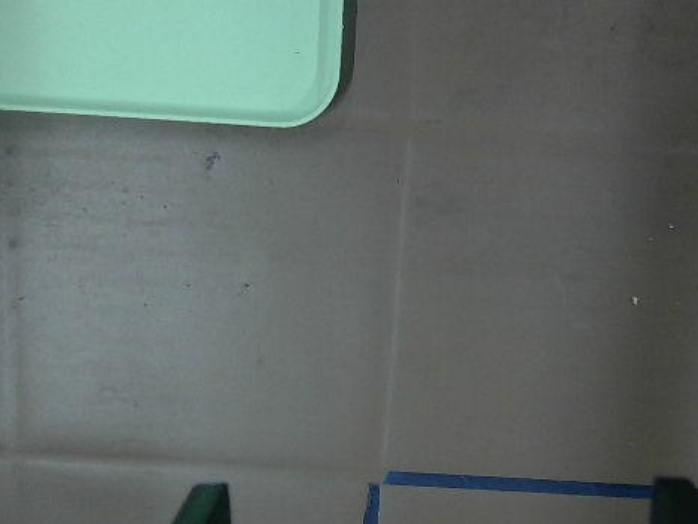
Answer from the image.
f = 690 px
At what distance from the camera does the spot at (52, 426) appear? Estimated at 48 cm.
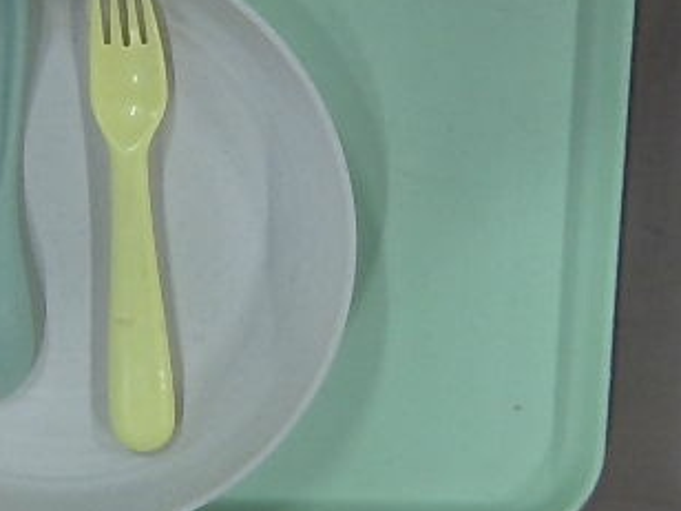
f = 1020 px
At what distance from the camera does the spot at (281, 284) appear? Estimated at 30 cm.
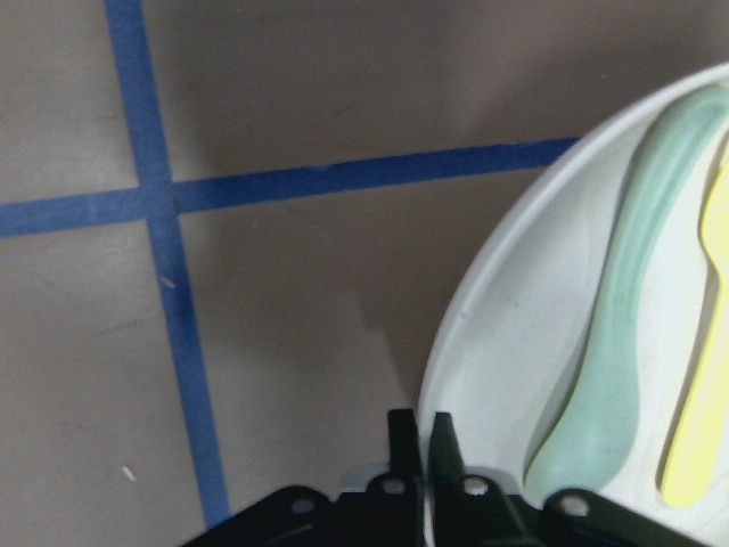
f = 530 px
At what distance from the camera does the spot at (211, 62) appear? Estimated at 16 cm.
